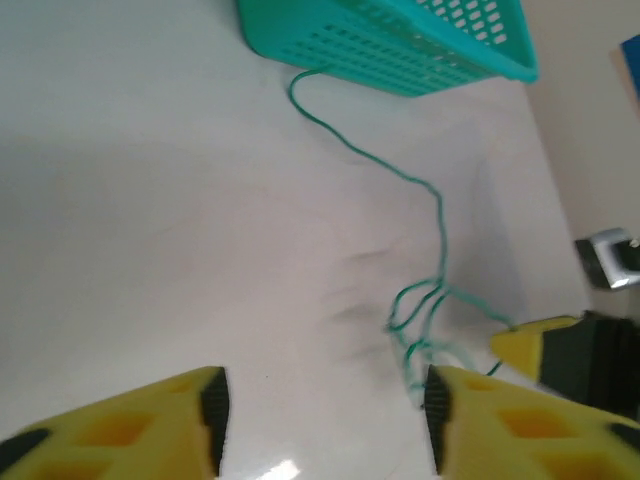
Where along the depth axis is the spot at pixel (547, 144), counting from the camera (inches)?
Approximately 27.3 in.
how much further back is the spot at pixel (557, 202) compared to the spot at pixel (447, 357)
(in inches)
Approximately 11.2 in.
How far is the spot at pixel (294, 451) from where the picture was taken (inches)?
Approximately 8.3 in.
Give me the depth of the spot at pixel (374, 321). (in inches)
Approximately 10.9 in.
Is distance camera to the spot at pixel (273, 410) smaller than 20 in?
Yes.
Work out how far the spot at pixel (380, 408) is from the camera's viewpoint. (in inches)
Approximately 10.3 in.
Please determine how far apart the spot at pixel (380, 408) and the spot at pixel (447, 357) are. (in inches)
Approximately 3.6 in.
